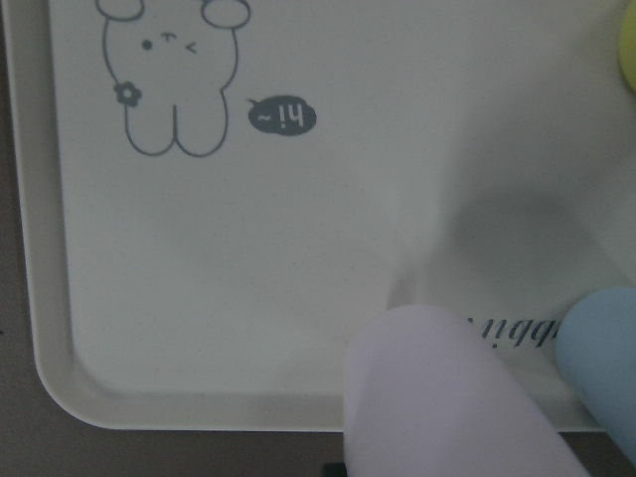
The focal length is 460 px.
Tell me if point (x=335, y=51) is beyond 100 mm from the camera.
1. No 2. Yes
2
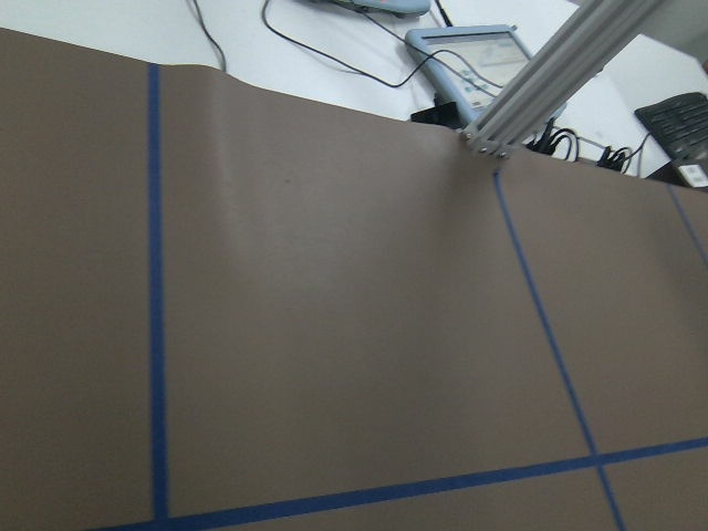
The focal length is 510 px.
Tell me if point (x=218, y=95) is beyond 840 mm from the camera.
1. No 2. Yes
1
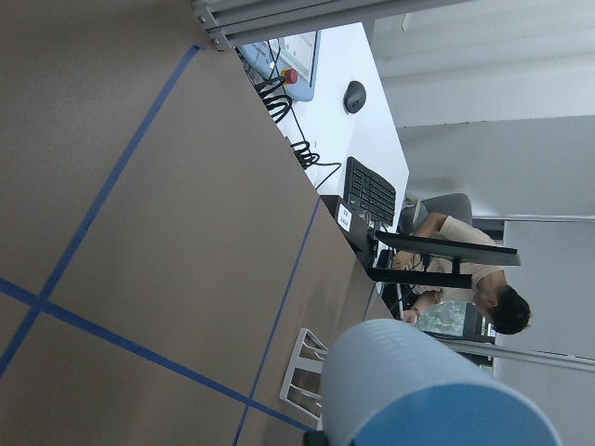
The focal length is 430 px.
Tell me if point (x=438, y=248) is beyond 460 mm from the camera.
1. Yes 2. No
1
